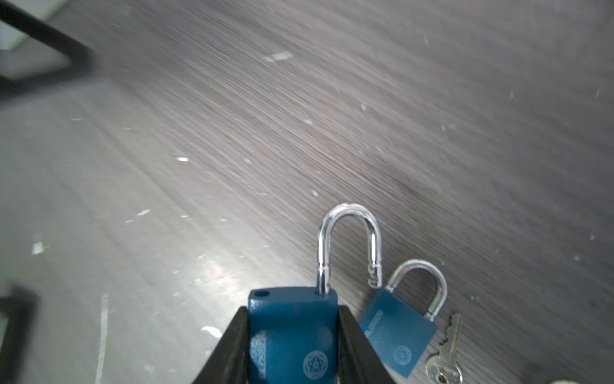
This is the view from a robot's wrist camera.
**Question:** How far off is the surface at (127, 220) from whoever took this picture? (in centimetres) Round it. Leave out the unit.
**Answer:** 20

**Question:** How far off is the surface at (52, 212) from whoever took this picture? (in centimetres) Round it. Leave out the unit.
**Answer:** 22

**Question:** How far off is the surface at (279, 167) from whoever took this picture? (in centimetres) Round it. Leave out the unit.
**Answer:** 17

